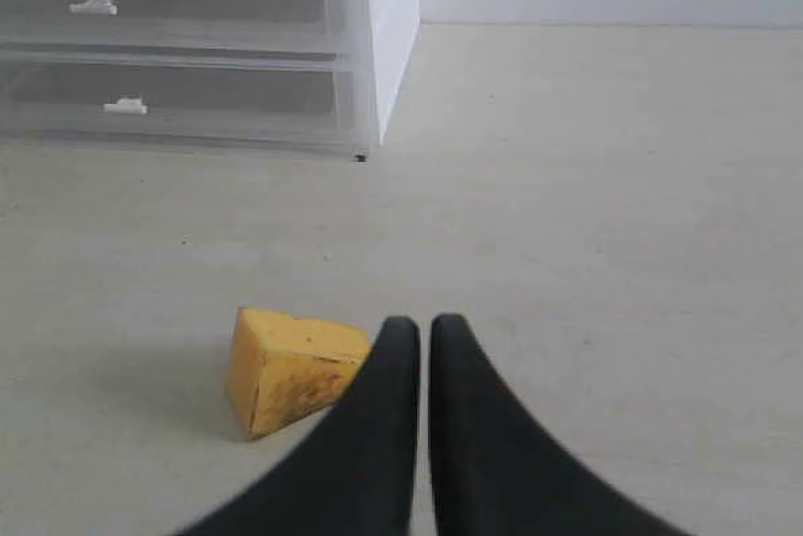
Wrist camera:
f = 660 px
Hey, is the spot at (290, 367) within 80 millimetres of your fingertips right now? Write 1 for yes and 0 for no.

0

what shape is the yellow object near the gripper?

Roughly a wedge-like block

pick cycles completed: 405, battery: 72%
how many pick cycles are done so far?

405 pick cycles have been completed.

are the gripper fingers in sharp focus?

No, the dark fingers look blurry, especially toward the bottom of the frame.

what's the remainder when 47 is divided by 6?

5

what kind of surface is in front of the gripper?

It's a pale, greyish-beige floor with a few small dark specks.

